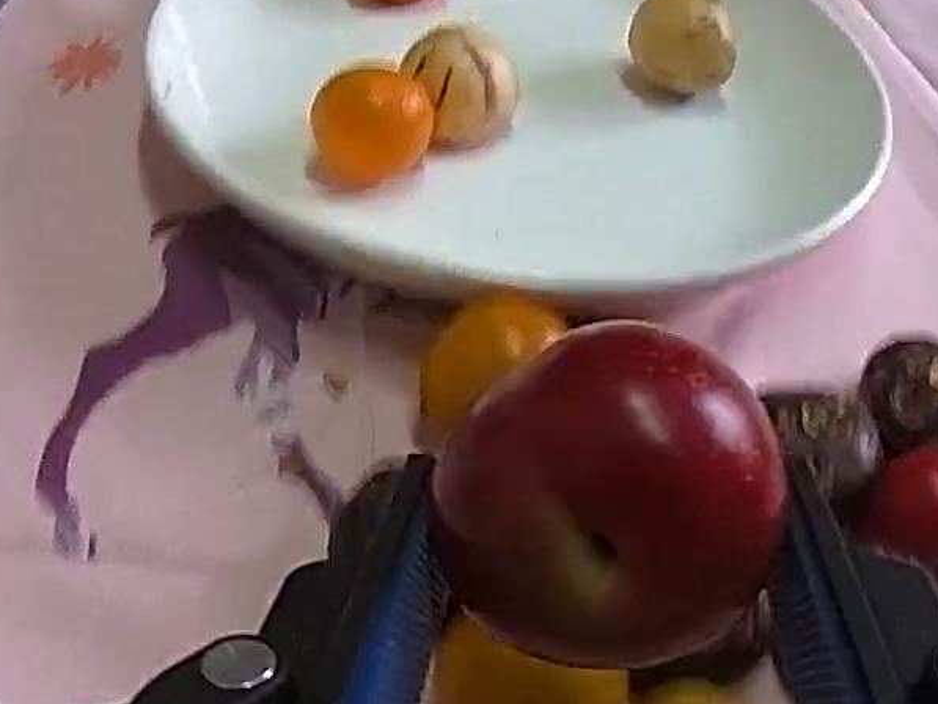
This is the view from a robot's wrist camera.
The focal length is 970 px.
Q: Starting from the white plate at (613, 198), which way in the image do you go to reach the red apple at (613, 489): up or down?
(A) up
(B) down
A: (B) down
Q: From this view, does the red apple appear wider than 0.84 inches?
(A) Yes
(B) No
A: (A) Yes
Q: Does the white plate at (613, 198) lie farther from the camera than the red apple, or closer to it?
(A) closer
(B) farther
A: (B) farther
